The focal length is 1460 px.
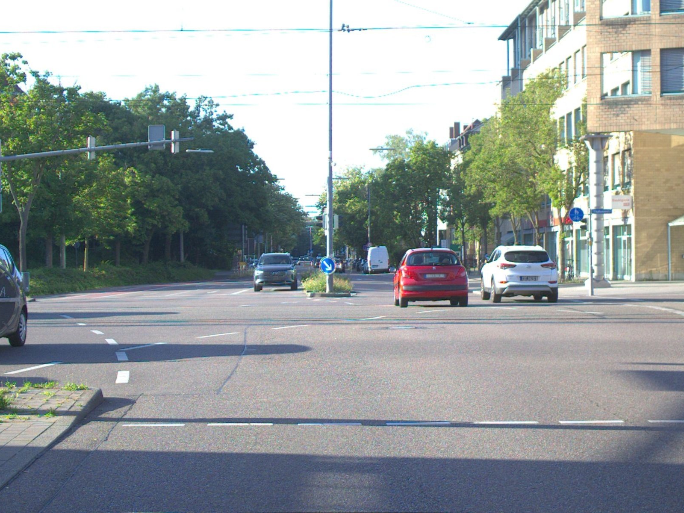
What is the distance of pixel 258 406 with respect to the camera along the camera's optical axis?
13.1 metres

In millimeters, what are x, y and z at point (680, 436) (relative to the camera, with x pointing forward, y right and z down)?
(11085, 2564, 1354)

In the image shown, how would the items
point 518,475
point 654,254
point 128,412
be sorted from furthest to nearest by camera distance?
point 654,254, point 128,412, point 518,475

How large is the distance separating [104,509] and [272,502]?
958 mm

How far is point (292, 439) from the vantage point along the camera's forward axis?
10.9 metres

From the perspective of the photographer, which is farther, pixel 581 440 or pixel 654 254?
pixel 654 254

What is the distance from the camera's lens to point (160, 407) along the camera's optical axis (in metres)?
13.1

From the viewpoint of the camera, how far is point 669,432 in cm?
1130

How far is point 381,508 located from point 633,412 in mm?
4809

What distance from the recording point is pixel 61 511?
818 cm

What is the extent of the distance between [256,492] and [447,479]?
1.28 meters

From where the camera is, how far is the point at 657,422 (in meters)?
11.9

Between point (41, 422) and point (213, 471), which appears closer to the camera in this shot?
point (213, 471)

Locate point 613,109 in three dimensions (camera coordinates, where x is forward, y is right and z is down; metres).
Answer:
(64.84, 12.04, -6.47)

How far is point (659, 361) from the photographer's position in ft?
57.0

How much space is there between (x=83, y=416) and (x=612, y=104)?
5518cm

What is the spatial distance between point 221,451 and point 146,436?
1.06 metres

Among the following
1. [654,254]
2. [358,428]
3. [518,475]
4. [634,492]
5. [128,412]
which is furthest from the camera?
[654,254]

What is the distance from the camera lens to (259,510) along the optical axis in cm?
809

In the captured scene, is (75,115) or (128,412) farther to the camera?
(75,115)

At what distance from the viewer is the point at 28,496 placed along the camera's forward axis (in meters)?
8.63

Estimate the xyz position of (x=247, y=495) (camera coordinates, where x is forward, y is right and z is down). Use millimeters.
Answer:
(8646, -556, 1401)

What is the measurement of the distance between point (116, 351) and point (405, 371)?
5.14 metres
